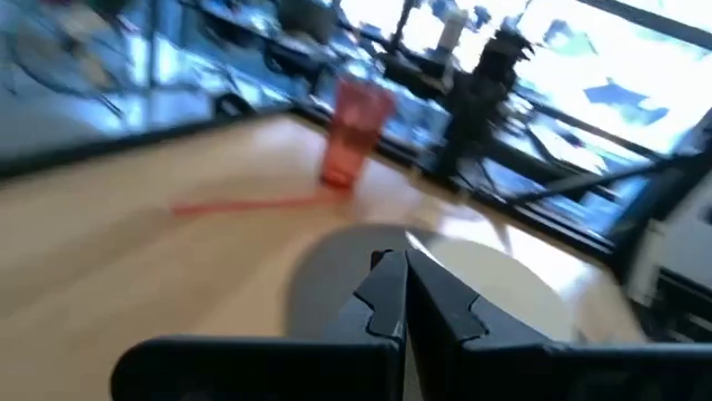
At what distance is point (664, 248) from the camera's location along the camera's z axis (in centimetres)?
55.8

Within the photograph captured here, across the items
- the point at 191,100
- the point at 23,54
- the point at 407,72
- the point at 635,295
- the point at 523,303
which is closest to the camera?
the point at 523,303

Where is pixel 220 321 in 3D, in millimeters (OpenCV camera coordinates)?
(-123, 105, 318)

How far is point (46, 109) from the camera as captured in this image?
1.66 meters

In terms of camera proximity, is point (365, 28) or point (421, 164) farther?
point (365, 28)

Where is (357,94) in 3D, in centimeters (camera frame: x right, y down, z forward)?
(-0.2, -15.8, 52.2)

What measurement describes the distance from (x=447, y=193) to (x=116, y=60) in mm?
1859

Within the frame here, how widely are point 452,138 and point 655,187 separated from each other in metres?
0.33

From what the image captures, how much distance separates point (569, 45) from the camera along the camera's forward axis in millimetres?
2434

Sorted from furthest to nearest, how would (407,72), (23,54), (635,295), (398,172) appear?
(23,54)
(407,72)
(398,172)
(635,295)

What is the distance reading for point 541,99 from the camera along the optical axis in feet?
8.59

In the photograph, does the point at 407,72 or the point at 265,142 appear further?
the point at 407,72

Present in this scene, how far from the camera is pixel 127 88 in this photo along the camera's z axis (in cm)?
192.1

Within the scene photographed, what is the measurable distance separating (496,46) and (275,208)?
0.43m

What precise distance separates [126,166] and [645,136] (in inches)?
120.75

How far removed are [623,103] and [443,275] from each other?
305.2 cm

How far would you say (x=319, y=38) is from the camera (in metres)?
1.73

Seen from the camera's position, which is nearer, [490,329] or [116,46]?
[490,329]

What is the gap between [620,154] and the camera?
2.54 meters

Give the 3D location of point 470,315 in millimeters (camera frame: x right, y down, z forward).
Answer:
(20, 20, 65)

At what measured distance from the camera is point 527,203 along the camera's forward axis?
664mm

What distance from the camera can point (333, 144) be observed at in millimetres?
571

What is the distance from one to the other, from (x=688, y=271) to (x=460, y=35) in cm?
86.5
